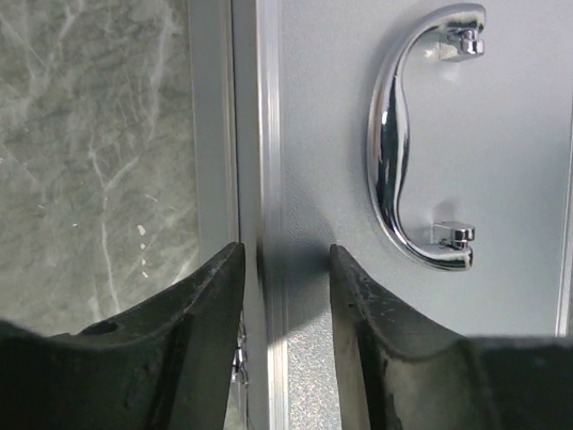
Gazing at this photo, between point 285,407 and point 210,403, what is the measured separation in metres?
0.06

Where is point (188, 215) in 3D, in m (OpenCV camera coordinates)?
(-0.067, 0.000, 0.289)

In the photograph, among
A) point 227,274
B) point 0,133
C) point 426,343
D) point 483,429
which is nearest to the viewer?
point 483,429

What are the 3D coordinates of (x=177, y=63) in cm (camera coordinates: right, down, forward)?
(-7.0, -9.8, 27.0)

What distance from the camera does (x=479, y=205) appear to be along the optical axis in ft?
0.55

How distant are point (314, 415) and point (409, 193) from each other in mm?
91

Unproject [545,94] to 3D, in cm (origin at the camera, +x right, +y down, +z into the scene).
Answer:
(11.1, -5.2, 17.2)

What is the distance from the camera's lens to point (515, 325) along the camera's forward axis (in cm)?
18.7

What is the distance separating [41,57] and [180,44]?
8.1cm

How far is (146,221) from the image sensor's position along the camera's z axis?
280 mm

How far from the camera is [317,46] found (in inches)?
5.27

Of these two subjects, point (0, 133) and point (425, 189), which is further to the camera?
point (0, 133)

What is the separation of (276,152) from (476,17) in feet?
0.28

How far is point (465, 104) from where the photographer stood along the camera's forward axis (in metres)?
0.16

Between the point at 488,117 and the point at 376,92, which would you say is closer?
the point at 376,92

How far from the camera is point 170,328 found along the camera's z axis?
0.08 meters

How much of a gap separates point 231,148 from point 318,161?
0.03 metres

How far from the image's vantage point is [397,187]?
147 millimetres

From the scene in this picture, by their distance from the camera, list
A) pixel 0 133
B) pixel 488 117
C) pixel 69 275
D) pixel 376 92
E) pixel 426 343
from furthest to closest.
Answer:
pixel 69 275 → pixel 0 133 → pixel 488 117 → pixel 376 92 → pixel 426 343

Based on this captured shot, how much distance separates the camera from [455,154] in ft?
0.53

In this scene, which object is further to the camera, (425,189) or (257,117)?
(425,189)

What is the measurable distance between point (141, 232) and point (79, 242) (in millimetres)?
37

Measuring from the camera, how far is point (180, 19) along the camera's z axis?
26.7 cm
